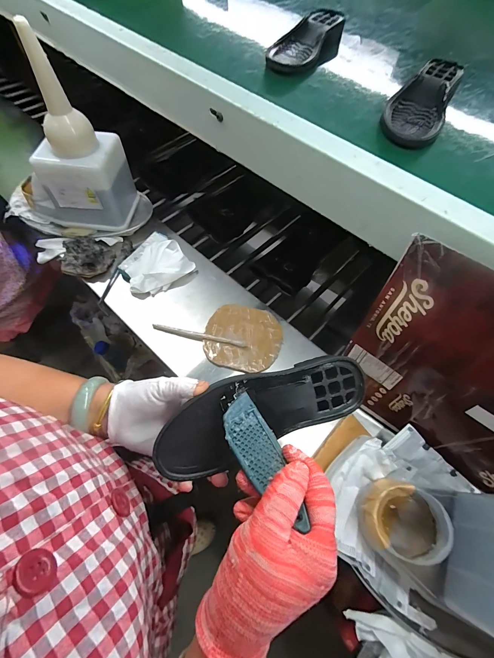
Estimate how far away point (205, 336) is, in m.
0.603
